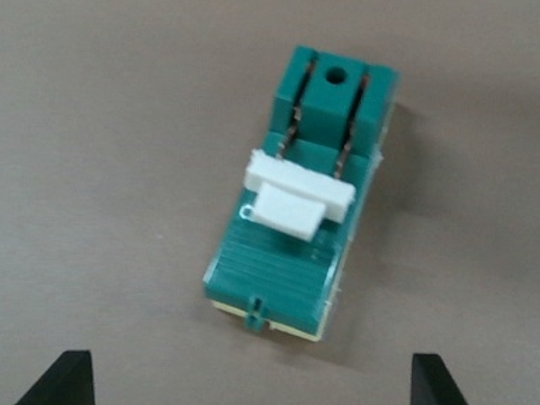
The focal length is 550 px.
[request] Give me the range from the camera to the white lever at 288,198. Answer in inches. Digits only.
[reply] 7.5
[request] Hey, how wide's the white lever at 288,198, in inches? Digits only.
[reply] 0.9
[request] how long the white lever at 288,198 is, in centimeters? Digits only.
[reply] 3.7
